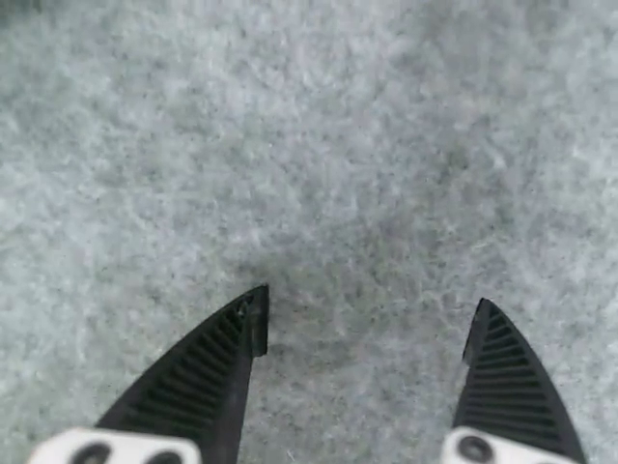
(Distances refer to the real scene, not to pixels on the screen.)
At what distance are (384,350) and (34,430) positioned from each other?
116 mm

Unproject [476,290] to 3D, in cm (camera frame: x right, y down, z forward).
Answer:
(5.3, 1.9, 14.4)

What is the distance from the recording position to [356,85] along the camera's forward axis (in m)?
0.13

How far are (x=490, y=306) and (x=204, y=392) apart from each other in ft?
0.26

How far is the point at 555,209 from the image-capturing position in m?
0.14

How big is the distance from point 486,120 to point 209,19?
88 mm

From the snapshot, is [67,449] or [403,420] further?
[403,420]

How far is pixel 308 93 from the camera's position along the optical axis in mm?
131

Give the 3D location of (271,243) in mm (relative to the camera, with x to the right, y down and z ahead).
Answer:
(-14, 3, 137)

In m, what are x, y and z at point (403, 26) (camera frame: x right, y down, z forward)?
(0.026, -0.061, 0.130)

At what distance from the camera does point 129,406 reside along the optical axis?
85 millimetres

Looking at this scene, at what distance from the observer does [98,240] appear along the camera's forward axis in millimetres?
133

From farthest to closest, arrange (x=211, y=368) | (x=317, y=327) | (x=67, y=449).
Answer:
1. (x=317, y=327)
2. (x=211, y=368)
3. (x=67, y=449)

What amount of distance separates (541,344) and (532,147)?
66 millimetres

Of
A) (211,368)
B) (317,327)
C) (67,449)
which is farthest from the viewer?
(317,327)

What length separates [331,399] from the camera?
5.76 inches

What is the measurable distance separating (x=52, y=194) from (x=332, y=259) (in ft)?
0.28

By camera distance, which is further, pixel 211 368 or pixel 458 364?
pixel 458 364

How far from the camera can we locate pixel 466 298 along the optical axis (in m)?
0.14

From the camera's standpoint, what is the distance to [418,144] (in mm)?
135

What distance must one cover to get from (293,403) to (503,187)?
9.8 cm

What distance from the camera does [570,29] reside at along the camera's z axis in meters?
0.13

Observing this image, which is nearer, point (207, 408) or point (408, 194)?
point (207, 408)
